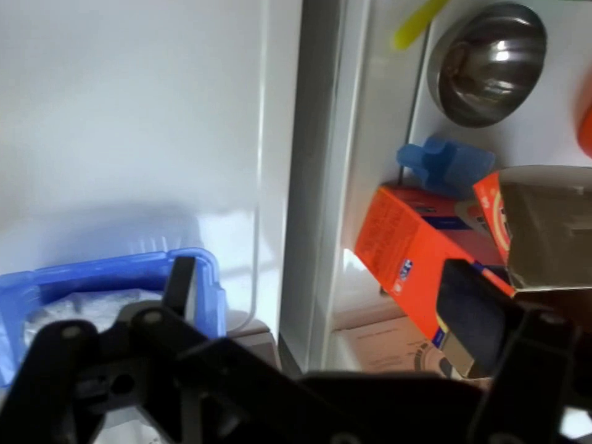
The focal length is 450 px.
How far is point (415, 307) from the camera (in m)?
0.483
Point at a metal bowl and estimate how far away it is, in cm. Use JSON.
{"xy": [489, 65], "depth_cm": 46.1}
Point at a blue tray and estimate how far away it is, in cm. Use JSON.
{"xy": [98, 267], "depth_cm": 48.6}
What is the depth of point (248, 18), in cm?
42.9
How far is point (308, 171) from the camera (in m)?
0.568
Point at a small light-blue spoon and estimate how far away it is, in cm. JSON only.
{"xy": [447, 165], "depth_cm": 52.5}
